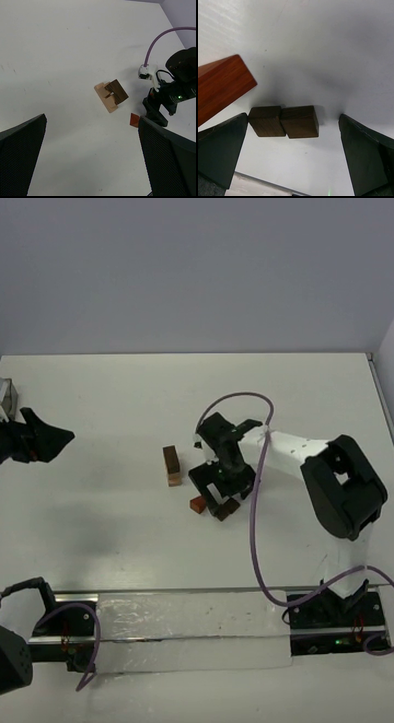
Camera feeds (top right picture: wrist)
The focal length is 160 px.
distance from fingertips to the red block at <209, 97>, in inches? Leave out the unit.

2.8

